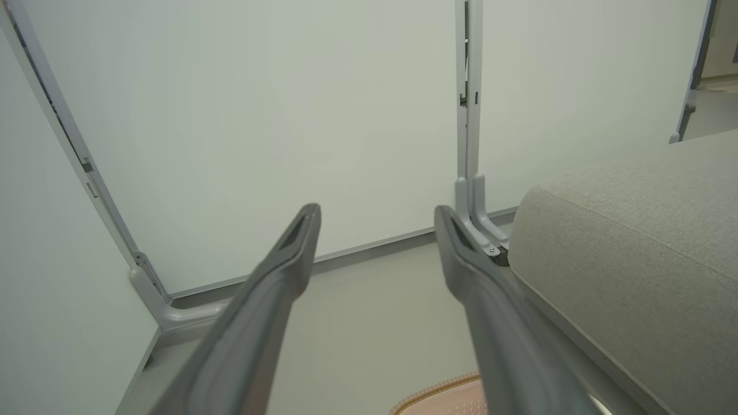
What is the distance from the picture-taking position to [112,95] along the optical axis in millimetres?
610

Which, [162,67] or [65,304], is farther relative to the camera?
[162,67]

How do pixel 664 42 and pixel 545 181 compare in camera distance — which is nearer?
pixel 545 181

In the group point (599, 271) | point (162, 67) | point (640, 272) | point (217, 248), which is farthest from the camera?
point (217, 248)

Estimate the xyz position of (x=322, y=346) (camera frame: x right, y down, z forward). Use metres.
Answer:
(-0.113, 0.367, 0.690)

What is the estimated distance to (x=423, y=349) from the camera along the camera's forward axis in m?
0.644

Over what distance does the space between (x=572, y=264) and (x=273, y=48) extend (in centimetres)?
77.3

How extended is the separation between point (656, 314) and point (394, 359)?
47.5cm

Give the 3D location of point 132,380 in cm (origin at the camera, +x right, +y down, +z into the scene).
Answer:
(-49.4, 38.5, 56.2)

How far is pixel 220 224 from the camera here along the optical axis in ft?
2.556

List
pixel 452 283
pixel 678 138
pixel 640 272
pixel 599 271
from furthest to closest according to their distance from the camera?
pixel 678 138 → pixel 599 271 → pixel 640 272 → pixel 452 283

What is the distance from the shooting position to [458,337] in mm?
660

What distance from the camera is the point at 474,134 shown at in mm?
876

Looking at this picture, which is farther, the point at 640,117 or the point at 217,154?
the point at 640,117

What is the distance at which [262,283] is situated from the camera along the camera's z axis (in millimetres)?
71

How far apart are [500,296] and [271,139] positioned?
0.745 m

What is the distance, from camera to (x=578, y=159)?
3.310 ft

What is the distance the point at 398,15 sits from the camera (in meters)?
0.707

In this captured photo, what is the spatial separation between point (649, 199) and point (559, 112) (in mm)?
585

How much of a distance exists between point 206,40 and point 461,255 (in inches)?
29.95

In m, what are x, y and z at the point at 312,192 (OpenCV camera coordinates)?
(-0.161, -0.015, 0.815)

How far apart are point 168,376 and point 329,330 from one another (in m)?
0.400

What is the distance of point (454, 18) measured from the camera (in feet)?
2.441
